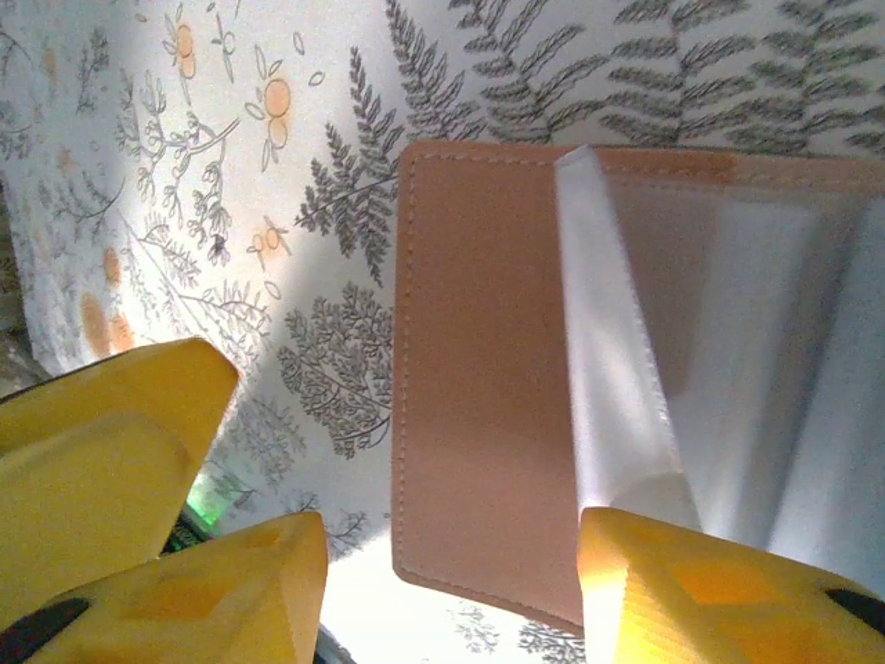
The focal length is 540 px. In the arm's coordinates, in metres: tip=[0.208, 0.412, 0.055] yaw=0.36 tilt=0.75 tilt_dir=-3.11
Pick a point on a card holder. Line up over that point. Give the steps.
Card holder: at (484, 512)
Going straight down, the gripper lands at: (528, 485)
Error right in the picture ≈ -0.011 m
Error up in the picture ≈ -0.010 m
Picture right, in the arm's axes = (cos(yaw), sin(yaw)) = (cos(0.36), sin(0.36)) = (0.936, 0.352)
Picture up, in the arm's axes = (-sin(yaw), cos(yaw)) = (-0.352, 0.936)
Move = error right × picture right + error up × picture up = -0.011 × (0.936, 0.352) + (-0.010) × (-0.352, 0.936) = (-0.007, -0.013) m
Target = tip + move = (0.208, 0.412) + (-0.007, -0.013) = (0.201, 0.399) m
Distance to move = √((-0.007)² + (-0.013)²) = 0.015 m
Lined up before moving (within 0.02 m)? 0.015 < 0.02, so yes
